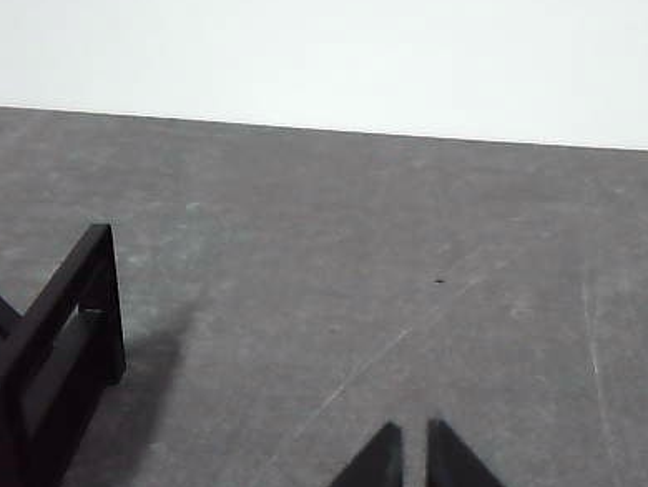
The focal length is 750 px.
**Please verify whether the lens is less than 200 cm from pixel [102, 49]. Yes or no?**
Yes

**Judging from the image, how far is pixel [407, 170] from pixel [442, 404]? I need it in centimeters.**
31.9

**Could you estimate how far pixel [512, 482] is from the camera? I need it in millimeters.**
309

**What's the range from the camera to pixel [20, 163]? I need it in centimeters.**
61.2

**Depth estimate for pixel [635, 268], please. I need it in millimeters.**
494

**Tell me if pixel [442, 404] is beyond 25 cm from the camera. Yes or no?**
Yes

